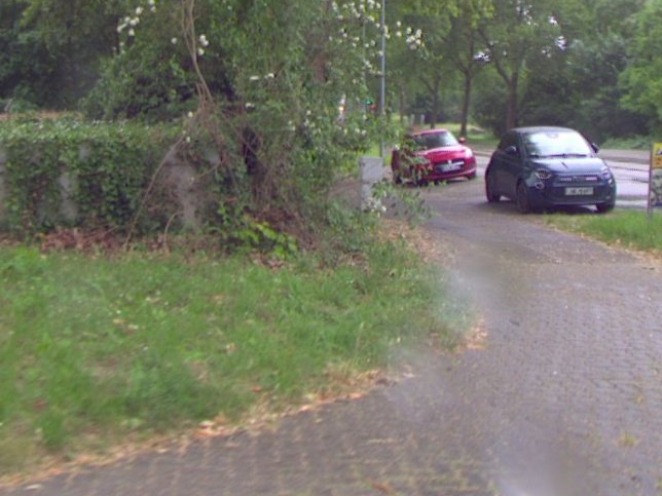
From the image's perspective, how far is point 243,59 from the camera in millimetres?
10518

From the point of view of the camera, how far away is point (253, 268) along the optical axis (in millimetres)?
8213

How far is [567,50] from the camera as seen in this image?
70739mm

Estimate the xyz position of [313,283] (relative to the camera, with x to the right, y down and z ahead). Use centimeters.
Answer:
(-16, 27, 827)

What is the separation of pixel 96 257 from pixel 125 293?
53.9 inches

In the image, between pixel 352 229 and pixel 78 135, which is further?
pixel 352 229

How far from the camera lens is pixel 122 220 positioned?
9503 millimetres

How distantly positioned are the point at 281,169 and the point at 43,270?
3.26 m

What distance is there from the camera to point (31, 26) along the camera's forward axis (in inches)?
1338

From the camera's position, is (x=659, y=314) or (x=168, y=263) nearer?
(x=168, y=263)

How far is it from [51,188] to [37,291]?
2767 mm

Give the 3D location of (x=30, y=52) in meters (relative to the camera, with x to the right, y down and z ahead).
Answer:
(-10.31, -6.42, 33.74)

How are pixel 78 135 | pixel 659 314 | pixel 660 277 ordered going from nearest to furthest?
pixel 659 314 → pixel 78 135 → pixel 660 277

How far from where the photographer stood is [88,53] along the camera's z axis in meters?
33.8

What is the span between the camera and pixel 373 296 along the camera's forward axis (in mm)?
7695

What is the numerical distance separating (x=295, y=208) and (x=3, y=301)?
3.82m

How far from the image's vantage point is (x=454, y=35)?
72.6 meters

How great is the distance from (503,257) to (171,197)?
4185mm

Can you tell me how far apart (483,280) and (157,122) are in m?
3.64

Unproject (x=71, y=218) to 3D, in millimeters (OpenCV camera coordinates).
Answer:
(-2478, -272, 9549)

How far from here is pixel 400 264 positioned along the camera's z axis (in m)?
10.5

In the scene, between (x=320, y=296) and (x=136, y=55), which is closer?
(x=320, y=296)

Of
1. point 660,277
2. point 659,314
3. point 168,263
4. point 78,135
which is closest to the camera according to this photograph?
point 168,263
